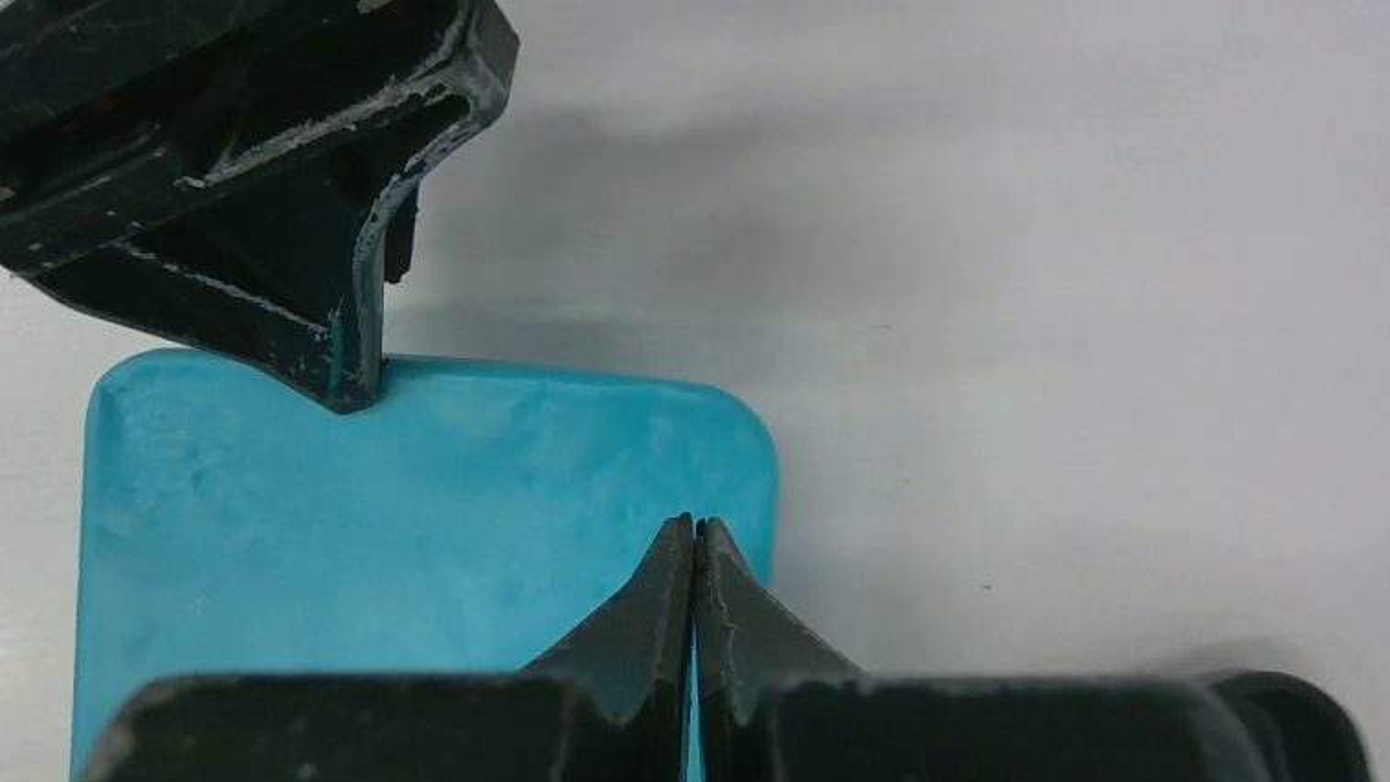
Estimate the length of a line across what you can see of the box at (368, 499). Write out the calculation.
Actual size ≈ 18.2 cm
Opposite edges: (78, 578), (740, 400)
Size in the image = √((740 - 78)² + (578 - 400)²) = 686 px
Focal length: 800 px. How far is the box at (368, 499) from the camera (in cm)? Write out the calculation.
Depth = focal length · actual size / size in the image = 800 · 18.2 / 686 = 21.2 cm
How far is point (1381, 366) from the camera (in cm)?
30.2
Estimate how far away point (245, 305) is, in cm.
16.8
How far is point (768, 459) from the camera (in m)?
0.223
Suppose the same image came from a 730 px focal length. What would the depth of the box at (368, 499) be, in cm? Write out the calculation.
Depth = focal length · actual size / size in the image = 730 · 18.2 / 686 = 19.4 cm
